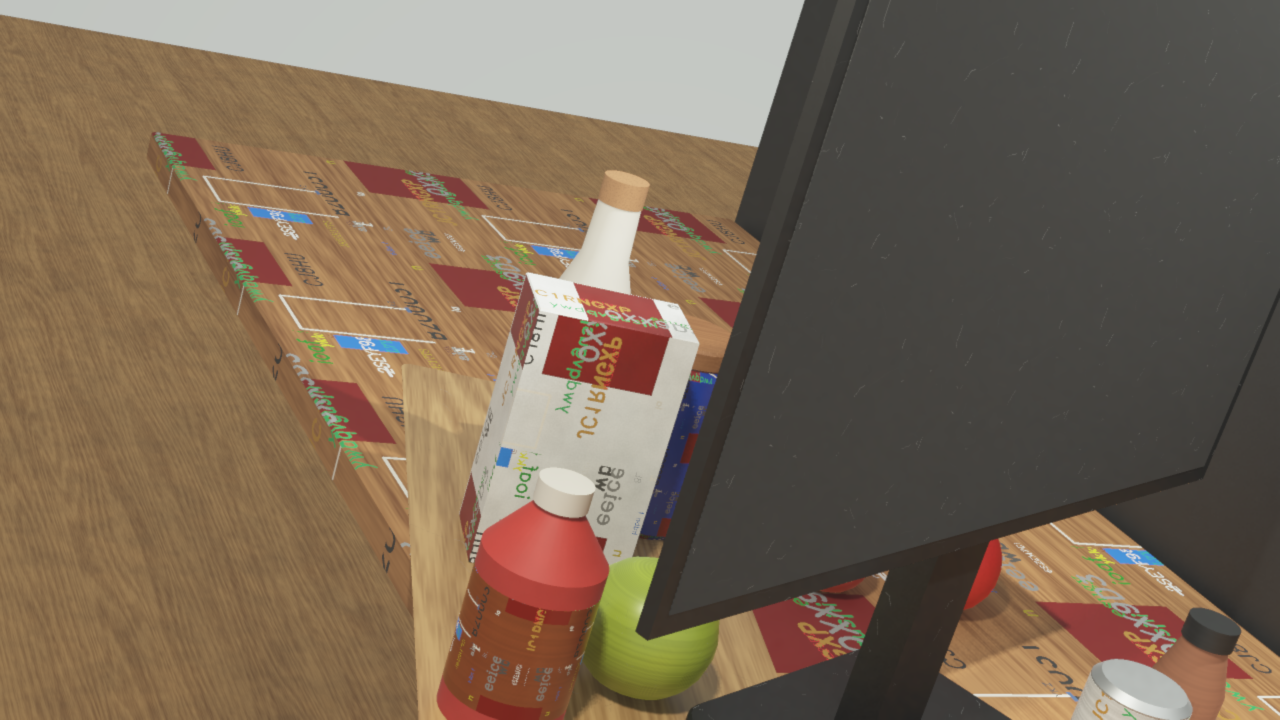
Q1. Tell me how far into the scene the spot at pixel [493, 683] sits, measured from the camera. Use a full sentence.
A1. The spot at pixel [493, 683] sits 0.961m from the camera.

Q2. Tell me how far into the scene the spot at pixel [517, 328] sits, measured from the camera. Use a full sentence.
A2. The spot at pixel [517, 328] sits 1.148m from the camera.

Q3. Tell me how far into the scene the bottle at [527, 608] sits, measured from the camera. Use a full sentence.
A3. The bottle at [527, 608] sits 0.945m from the camera.

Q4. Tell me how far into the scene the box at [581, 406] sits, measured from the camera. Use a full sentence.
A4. The box at [581, 406] sits 1.126m from the camera.

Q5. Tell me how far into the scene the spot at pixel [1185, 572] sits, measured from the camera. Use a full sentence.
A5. The spot at pixel [1185, 572] sits 1.489m from the camera.

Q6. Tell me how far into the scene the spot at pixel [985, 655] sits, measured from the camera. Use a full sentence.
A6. The spot at pixel [985, 655] sits 1.242m from the camera.

